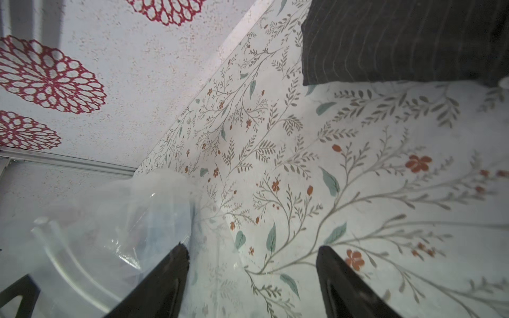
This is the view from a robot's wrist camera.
To center the gripper on the folded shirt near (x=399, y=42), go left or right?
Answer: right
Please tell me how far I should go up or down in the tool frame to center on the folded shirt near (x=399, y=42).
Answer: 4.0 inches up
Measured only along the gripper's pointing direction, how far away from the fingertips is the folded shirt near (x=399, y=42)?
Answer: 4.0 inches
